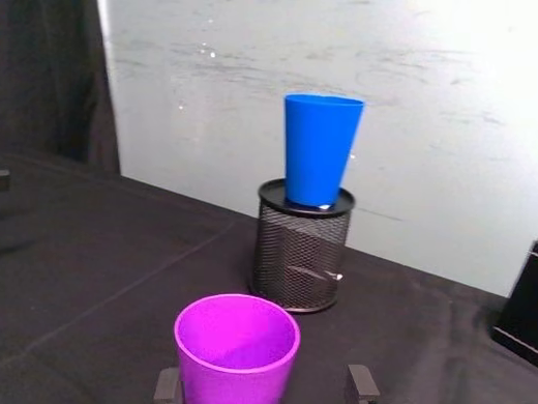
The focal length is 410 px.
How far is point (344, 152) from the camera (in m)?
0.318
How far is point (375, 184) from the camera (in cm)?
72.3
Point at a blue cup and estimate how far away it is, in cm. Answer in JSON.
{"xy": [321, 123], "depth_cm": 30.3}
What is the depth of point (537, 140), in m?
0.563
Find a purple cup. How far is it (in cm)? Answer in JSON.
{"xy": [238, 341], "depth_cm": 24.7}
